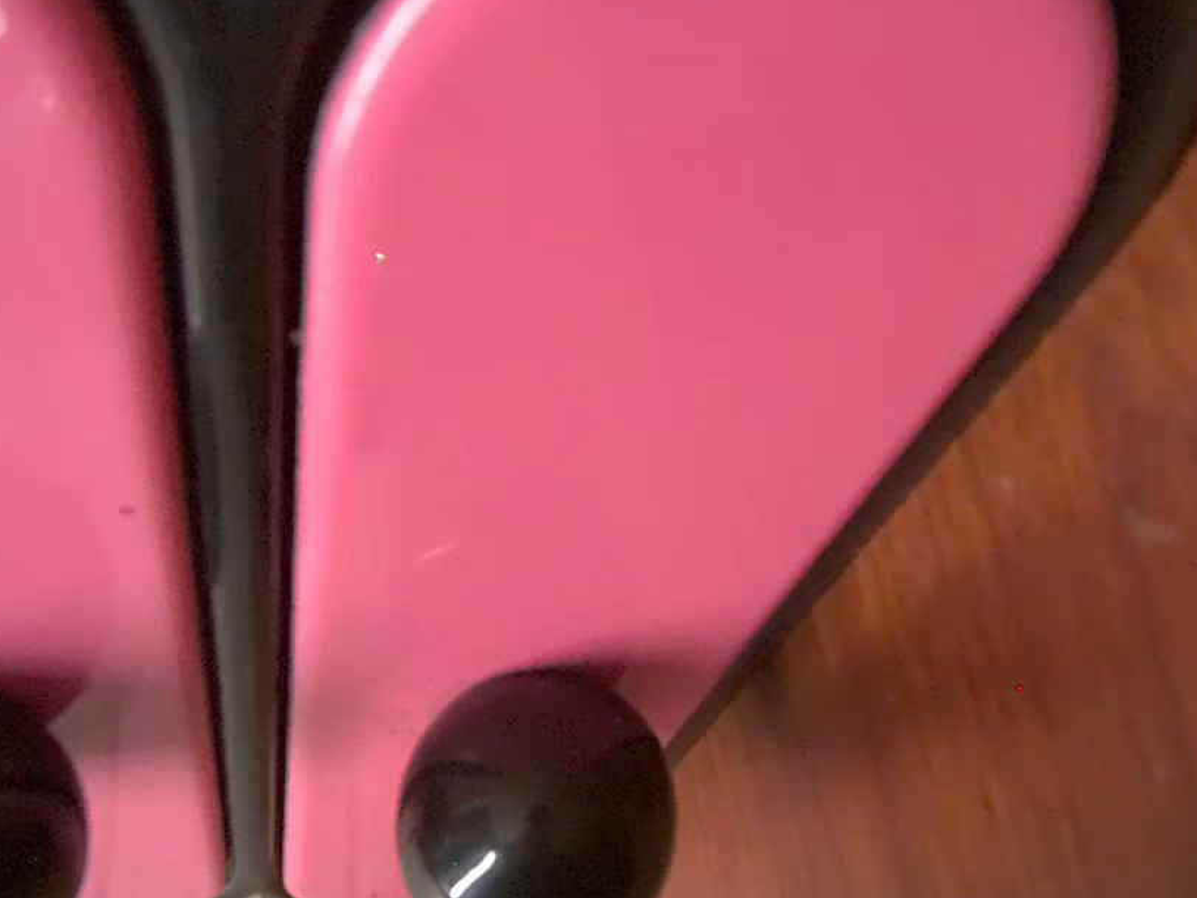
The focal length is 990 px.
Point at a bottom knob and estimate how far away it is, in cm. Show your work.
Position in the image: (533, 789)
Endpoints: (398, 823), (673, 823)
Size in the image = 673 - 398 = 275 px
Real size ≈ 2.8 cm
Distance = focal length * real size / size in the image = 990 * 2.8 / 275 = 10.1 cm
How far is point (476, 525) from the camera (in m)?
0.082
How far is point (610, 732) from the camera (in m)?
0.099
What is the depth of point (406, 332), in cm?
6.4
